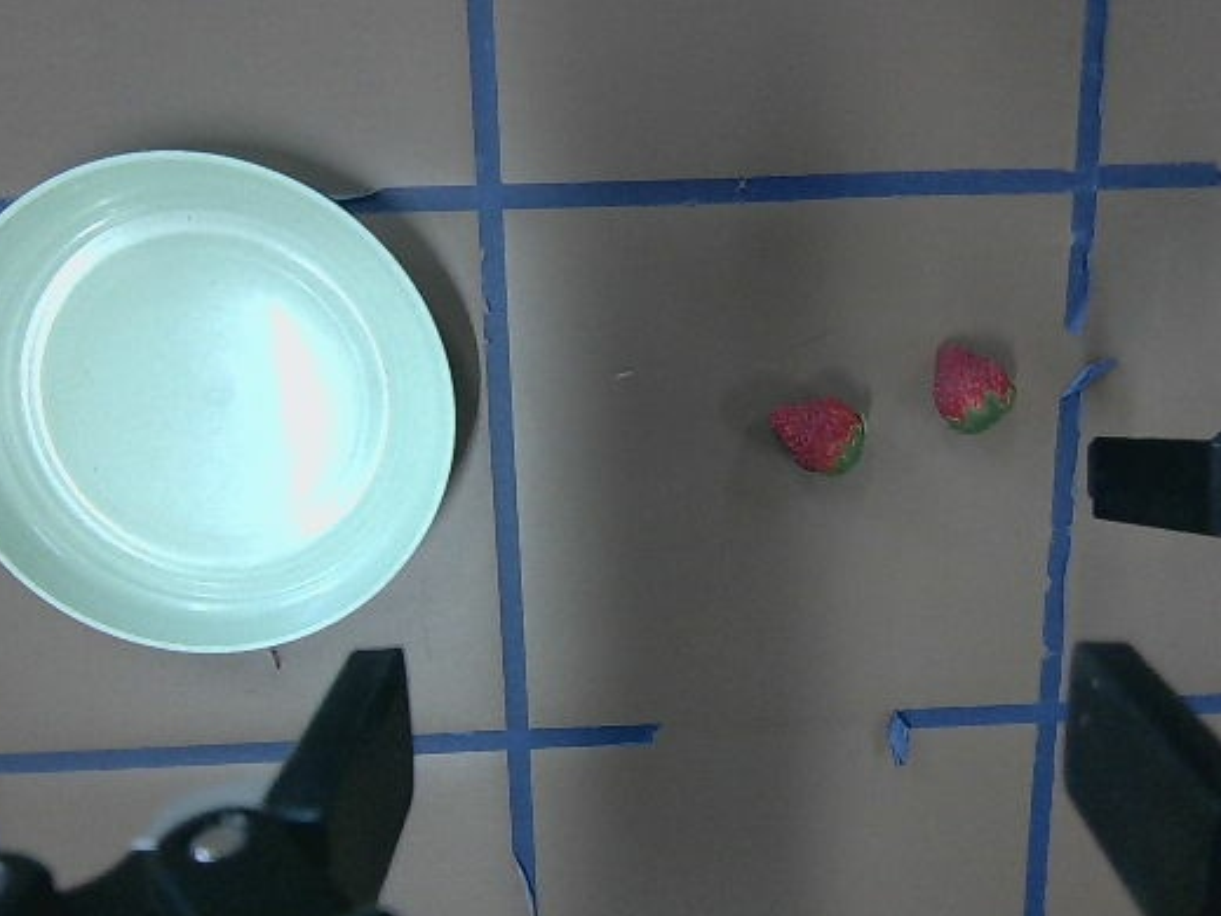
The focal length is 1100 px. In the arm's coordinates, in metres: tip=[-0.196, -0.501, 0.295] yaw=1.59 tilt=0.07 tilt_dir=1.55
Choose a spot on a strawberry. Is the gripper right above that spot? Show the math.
Strawberry: pixel (818, 433)
Going straight down, the gripper lands at: (652, 352)
Offset right in the image ≈ 0.064 m
Offset up in the image ≈ -0.029 m
Image right, in the arm's axes = (cos(yaw), sin(yaw)) = (cos(1.59), sin(1.59)) = (-0.019, 1.000)
Image up, in the arm's axes = (-sin(yaw), cos(yaw)) = (-1.000, -0.019)
Move = offset right * image right + offset up * image up = 0.064 * (-0.019, 1.000) + (-0.029) * (-1.000, -0.019) = (0.028, 0.065) m
Target = tip + move = (-0.196, -0.501) + (0.028, 0.065) = (-0.168, -0.436) m
Length of the move = sqrt(0.028^2 + 0.065^2) = 0.071 m
Lined up (within 0.02 m)? 0.071 >= 0.02, so no
